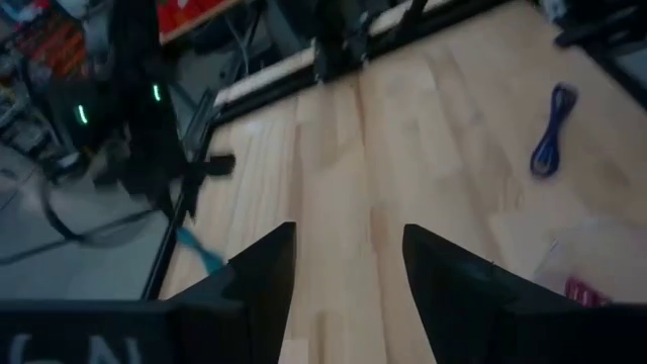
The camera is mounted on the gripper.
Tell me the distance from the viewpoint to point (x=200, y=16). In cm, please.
Close to 215.6 cm.
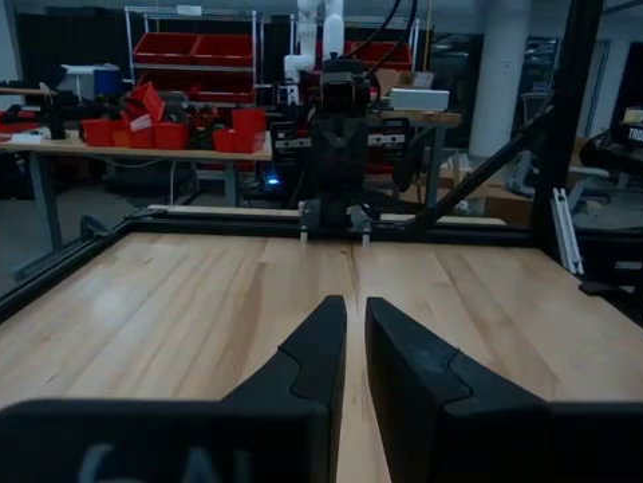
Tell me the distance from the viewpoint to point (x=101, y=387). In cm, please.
Close to 37.0 cm.
